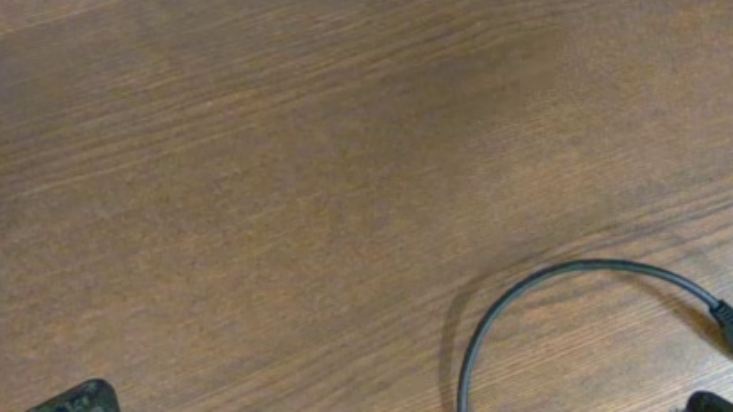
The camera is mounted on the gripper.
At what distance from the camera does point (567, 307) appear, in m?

Looks like 0.328 m.

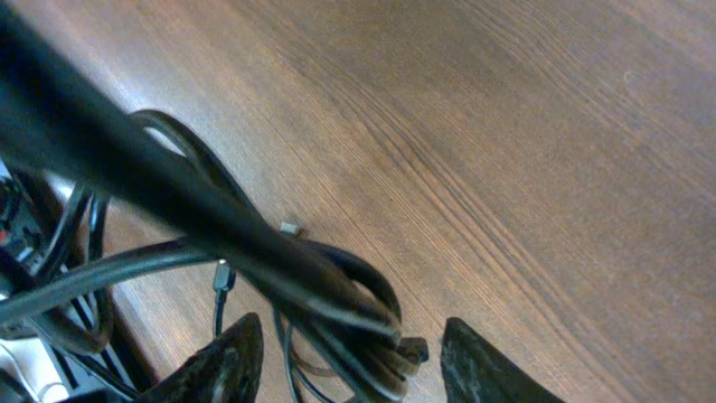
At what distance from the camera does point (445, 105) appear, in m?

Looks like 0.370 m.

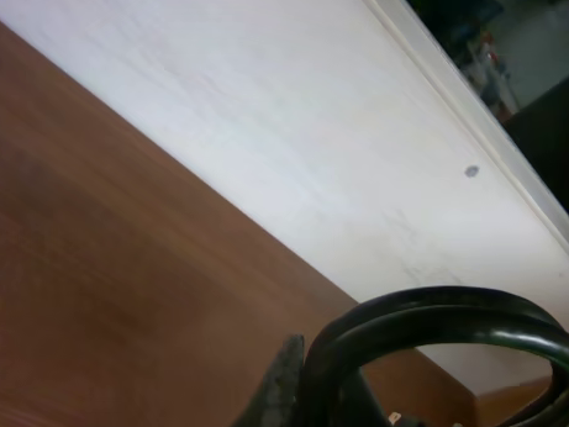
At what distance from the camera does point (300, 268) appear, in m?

Looks like 0.727 m.

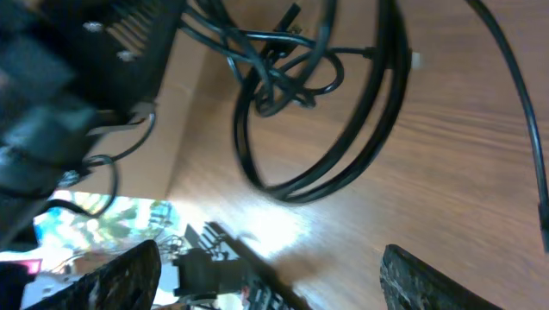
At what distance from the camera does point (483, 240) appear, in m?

Looks like 0.308 m.

